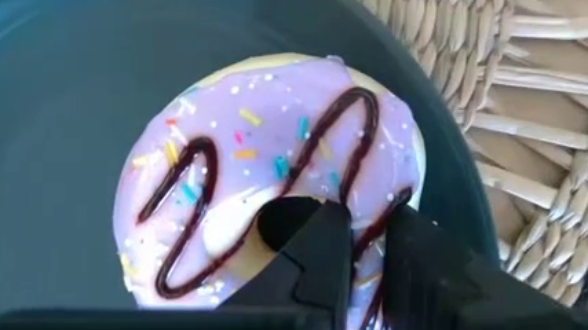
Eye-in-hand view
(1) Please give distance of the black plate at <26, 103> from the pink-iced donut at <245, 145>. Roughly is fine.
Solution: about 8 cm
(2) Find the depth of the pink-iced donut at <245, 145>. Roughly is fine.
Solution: about 10 cm
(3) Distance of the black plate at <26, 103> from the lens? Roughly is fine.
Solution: about 14 cm
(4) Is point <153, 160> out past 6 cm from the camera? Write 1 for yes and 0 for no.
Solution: 1
